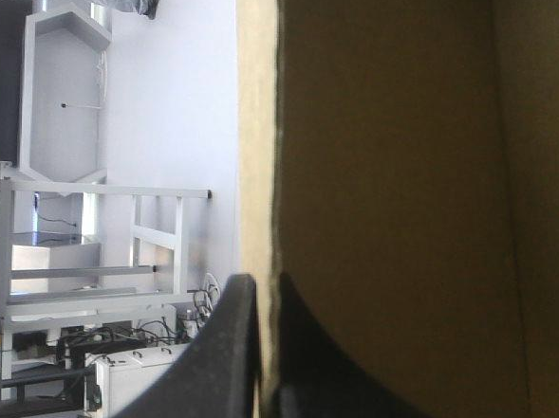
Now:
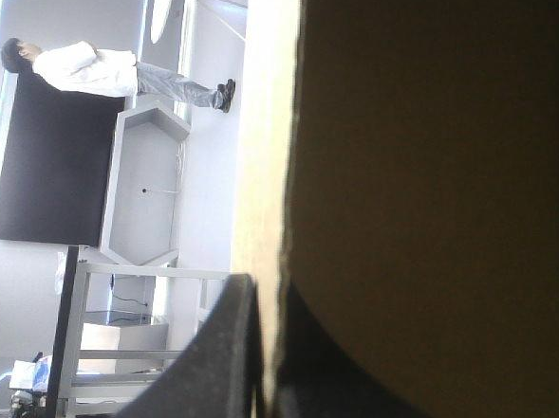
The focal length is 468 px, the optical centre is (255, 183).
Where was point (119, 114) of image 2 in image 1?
[27, 17]
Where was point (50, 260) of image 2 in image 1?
out of view
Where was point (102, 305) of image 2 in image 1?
[27, 226]
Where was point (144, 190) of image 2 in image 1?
[63, 105]
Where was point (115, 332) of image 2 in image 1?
[44, 252]
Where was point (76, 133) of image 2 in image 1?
out of view
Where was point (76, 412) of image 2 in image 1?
[13, 330]
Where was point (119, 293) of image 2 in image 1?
[44, 214]
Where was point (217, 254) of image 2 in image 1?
[150, 170]
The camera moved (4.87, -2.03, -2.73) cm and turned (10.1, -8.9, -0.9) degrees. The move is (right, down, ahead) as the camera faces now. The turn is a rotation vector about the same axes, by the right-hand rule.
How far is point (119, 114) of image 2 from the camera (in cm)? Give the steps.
Match in image 1: (27, 17)
Lens distortion: small
Without the rotation = (27, 17) rotated by (-10.1, 8.9, 0.9) degrees = (121, 110)
Shift in y = 110 - 114 = -4 px, too small to triangulate
Estimated depth ≈ 450.0 cm
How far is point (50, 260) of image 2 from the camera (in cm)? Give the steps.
Match in image 1: out of view, so can't triangulate
Estimated depth ≈ 417.6 cm
